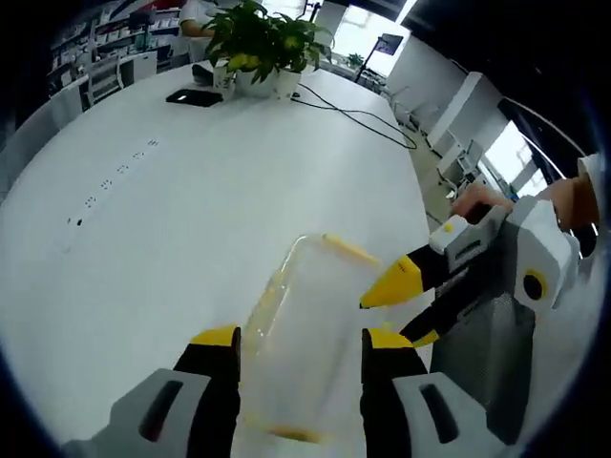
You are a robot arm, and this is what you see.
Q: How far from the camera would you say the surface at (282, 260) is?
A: Maybe 25.1 centimeters.
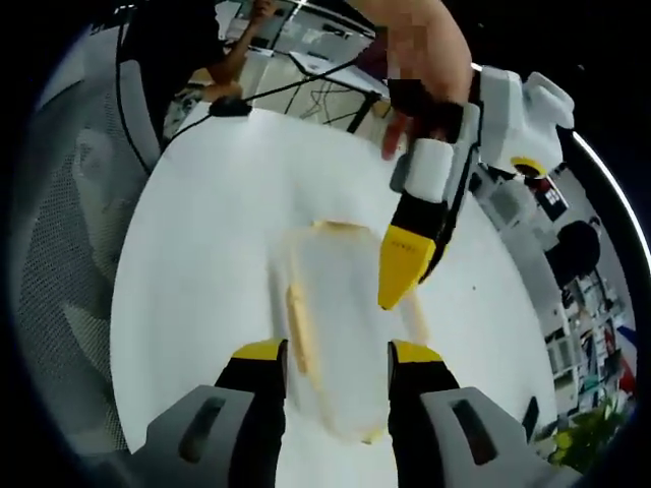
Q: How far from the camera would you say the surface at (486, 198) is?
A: Maybe 195.9 centimeters.
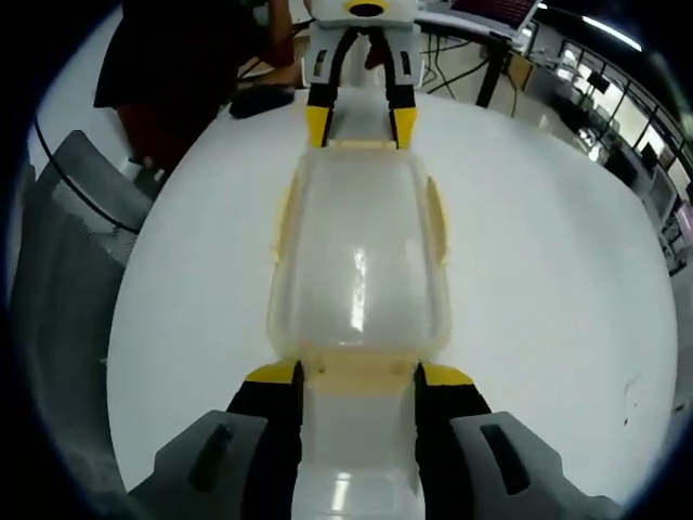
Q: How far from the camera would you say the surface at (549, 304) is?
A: Maybe 13.7 centimeters.
